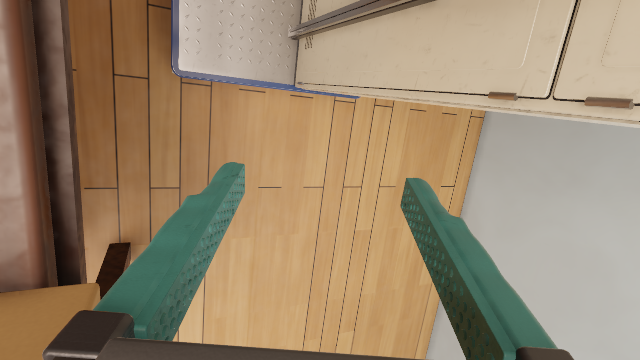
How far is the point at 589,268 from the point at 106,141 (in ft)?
5.537

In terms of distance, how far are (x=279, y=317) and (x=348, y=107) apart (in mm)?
943

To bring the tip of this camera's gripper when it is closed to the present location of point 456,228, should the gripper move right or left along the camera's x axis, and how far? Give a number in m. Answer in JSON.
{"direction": "right", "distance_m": 0.049}

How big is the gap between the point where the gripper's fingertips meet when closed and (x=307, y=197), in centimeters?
115.5

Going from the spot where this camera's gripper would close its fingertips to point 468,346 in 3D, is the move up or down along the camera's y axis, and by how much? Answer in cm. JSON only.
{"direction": "down", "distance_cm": 4.4}

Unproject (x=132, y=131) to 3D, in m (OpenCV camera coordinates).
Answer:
(-0.578, -0.150, 1.010)

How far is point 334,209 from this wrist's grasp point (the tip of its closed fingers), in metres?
1.227

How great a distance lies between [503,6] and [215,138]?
939 mm

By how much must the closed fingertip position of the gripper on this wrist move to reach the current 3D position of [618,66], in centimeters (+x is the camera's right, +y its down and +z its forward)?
(24.1, -9.5, 9.8)

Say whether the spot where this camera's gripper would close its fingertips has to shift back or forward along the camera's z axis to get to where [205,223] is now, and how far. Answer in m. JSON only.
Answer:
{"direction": "back", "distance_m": 0.056}

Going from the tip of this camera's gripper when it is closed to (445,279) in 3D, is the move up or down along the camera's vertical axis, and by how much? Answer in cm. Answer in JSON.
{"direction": "down", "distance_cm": 3.0}

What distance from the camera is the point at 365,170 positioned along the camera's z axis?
1.395m

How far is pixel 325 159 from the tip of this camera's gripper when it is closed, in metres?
1.139

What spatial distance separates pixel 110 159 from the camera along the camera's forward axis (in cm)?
100.8

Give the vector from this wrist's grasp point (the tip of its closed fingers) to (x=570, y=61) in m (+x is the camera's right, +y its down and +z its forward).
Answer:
(0.227, -0.111, 0.131)

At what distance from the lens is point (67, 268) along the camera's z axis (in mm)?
402

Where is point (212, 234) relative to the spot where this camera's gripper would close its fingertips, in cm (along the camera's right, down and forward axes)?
(-4.1, 1.7, -5.2)

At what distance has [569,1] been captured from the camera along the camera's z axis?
0.300 metres

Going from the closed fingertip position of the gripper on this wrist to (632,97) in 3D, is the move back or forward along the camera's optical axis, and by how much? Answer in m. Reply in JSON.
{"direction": "forward", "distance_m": 0.091}

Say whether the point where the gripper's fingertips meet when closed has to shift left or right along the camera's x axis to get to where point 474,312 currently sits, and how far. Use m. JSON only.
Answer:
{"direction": "right", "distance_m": 0.040}
